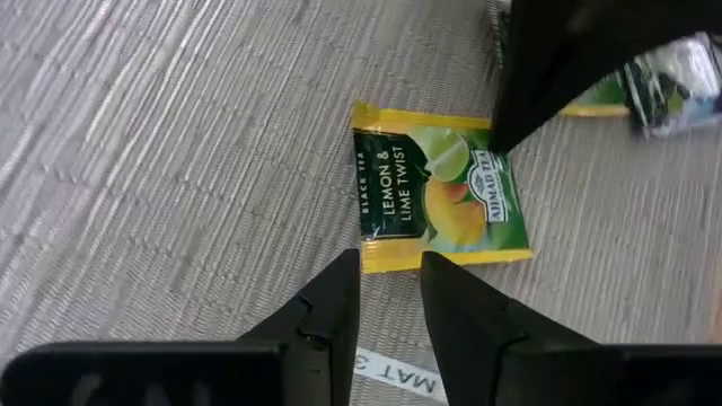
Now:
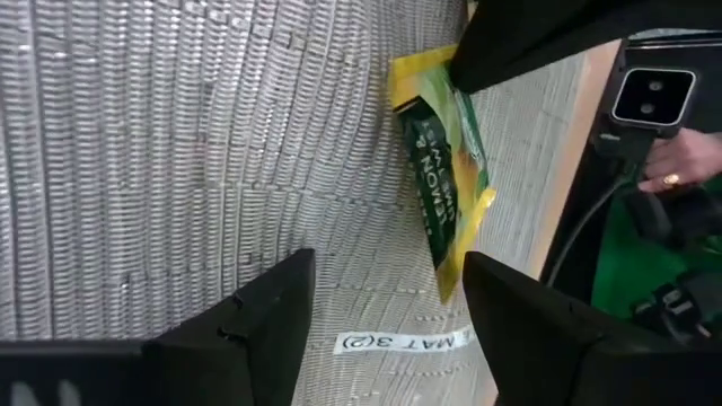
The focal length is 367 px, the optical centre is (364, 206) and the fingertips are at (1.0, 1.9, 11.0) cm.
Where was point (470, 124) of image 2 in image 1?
[501, 182]
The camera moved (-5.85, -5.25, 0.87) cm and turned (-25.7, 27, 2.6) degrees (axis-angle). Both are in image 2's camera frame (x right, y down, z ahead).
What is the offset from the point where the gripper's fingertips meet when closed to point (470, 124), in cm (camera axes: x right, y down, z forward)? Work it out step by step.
Same point in image 1: (501, 182)
Lens distortion: small
With the camera's turn undone = (501, 182) rotated by (25.7, -27, -2.6) degrees = (320, 0)
Shift in x = 320 - 470 = -150 px
Pixels from centre = 320 - 364 = -44 px
Depth = (focal length * move right - pixels from centre * move ahead) / shift = (367 * (-5.85) - (-44) * 0.87) / (-150) = (-2146.95 - (-38.28)) / (-150) = -2108.67 / (-150) = 14.1 cm
Right of the camera = (x - centre x) * depth / focal length = (470 - 364) * 14.1 / 367 = 4.1 cm
Down from the camera = (y - centre y) * depth / focal length = (124 - 206) * 14.1 / 367 = -3.2 cm
From the fingertips = (right, down, depth) - fingertips = (4.1, -3.2, 14.1) - (1.0, 1.9, 11.0) = (3.1, -5.1, 3.1) cm
If I closed now, would that point be between the fingertips? no
